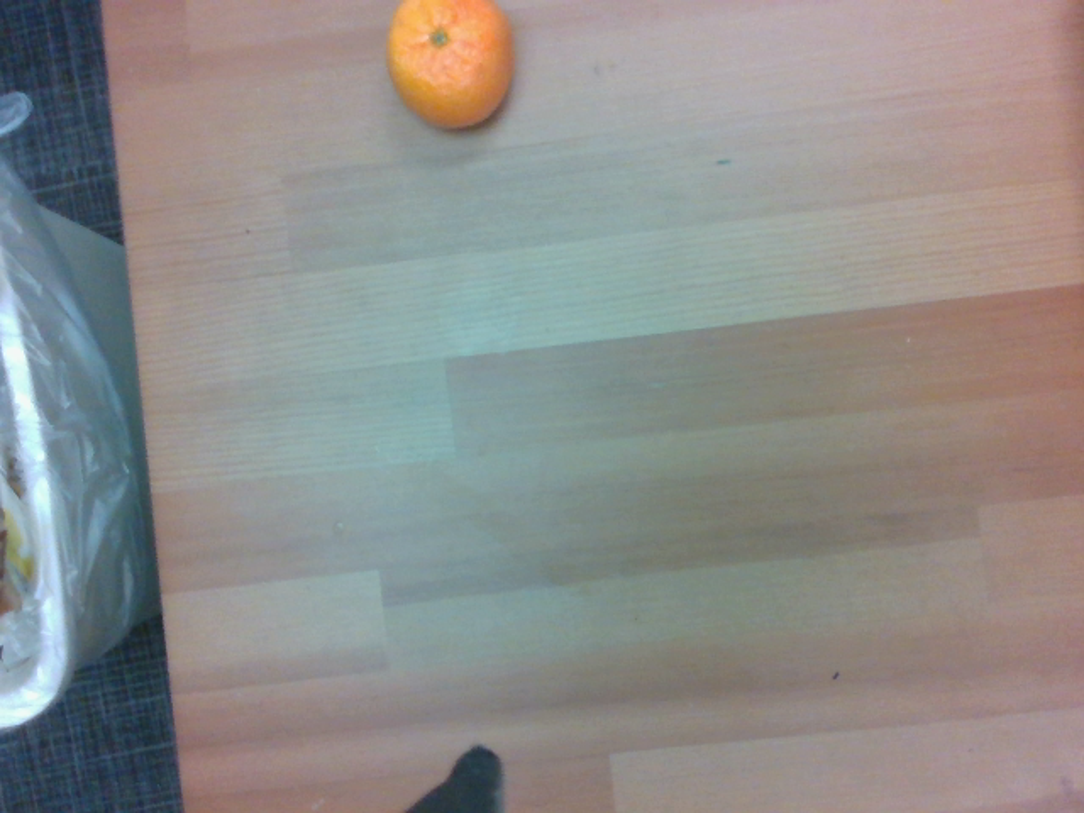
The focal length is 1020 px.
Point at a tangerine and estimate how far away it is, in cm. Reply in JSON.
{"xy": [449, 46], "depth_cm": 41.8}
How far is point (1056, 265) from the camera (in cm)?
44.4
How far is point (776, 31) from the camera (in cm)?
45.1
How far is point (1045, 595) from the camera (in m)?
0.441
